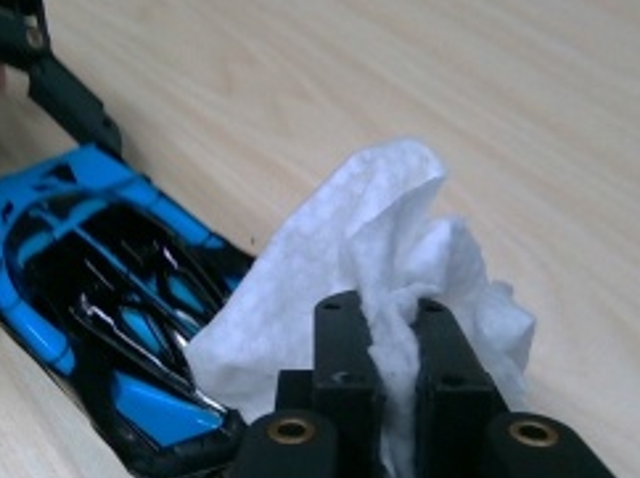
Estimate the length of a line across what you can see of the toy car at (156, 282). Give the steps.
Physical size ~ 6.0 cm
Opposite edges: (54, 374), (212, 233)
Size in pixels = sqrt((212 - 54)**2 + (374 - 233)**2) = 212 px
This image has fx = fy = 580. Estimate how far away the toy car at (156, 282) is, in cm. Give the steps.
Distance = focal length * physical size / size in pixels = 580 * 6.0 / 212 = 16.4 cm
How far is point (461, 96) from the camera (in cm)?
24.3
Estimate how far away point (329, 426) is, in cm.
6.6
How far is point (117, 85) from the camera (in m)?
0.262
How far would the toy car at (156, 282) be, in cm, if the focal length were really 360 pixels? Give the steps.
Distance = focal length * physical size / size in pixels = 360 * 6.0 / 212 = 10.2 cm
